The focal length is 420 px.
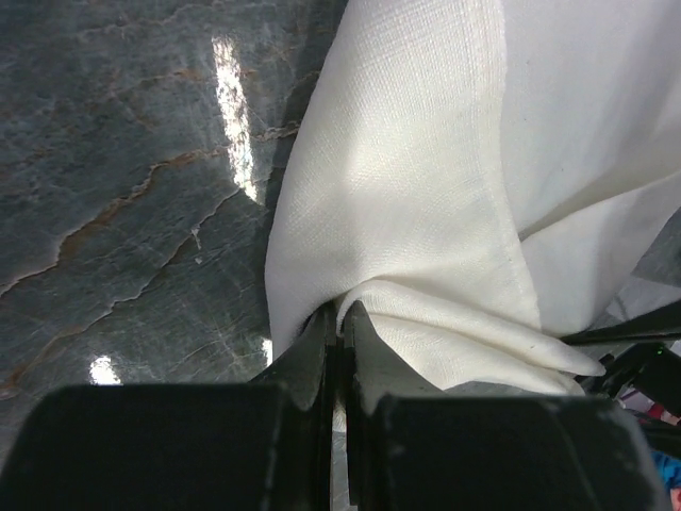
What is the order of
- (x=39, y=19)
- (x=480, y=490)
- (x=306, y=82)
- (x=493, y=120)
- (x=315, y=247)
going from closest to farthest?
(x=480, y=490) → (x=39, y=19) → (x=306, y=82) → (x=315, y=247) → (x=493, y=120)

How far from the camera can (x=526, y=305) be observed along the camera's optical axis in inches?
8.36

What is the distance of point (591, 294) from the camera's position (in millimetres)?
251

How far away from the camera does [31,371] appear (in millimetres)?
110

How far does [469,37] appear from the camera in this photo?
128 mm

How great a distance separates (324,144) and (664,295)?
49.1 centimetres

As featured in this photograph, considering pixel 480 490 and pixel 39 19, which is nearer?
pixel 480 490

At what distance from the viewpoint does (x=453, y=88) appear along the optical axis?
0.137 meters

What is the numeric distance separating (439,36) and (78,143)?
100mm

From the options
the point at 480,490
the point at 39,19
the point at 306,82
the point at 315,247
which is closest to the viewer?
the point at 480,490

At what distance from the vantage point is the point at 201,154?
0.346 ft

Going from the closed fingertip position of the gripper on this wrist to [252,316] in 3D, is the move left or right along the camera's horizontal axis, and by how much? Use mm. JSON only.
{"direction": "left", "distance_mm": 30}

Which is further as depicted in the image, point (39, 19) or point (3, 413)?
point (3, 413)

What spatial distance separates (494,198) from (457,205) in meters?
0.023

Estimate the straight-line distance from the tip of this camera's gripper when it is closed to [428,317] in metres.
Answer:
0.044

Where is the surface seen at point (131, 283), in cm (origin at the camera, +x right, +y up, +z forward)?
(-5.9, -0.7, 11.3)

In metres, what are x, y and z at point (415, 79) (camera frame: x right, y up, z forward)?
(0.021, 0.054, 0.126)

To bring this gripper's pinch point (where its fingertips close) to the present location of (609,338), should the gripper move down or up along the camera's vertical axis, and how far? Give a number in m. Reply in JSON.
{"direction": "down", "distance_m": 0.027}

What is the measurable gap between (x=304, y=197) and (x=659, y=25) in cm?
18.6

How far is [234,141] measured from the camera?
4.26 inches

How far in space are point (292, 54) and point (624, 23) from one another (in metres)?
0.153

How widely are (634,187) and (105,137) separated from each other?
0.851ft

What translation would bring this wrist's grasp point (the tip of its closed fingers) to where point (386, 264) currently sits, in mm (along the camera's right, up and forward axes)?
(17, 16, 6)

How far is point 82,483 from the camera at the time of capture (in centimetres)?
3.0

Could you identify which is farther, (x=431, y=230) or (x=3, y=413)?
(x=431, y=230)

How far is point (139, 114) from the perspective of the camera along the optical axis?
0.093 m

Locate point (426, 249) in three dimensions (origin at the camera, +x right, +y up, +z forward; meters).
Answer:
(0.031, 0.003, 0.165)
